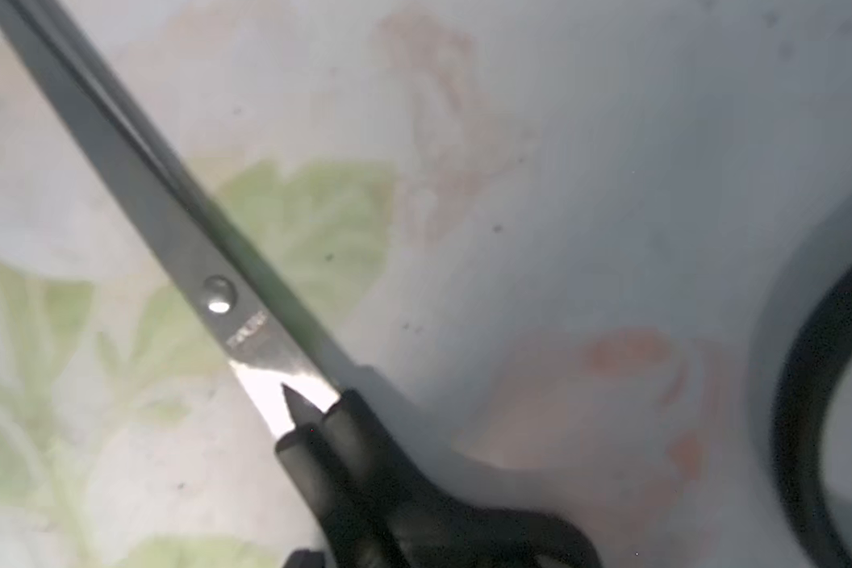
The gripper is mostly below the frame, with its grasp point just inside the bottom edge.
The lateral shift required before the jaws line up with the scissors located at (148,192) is 41 millimetres to the left.
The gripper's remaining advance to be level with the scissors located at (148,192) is 22 millimetres.
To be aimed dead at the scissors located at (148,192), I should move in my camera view up.
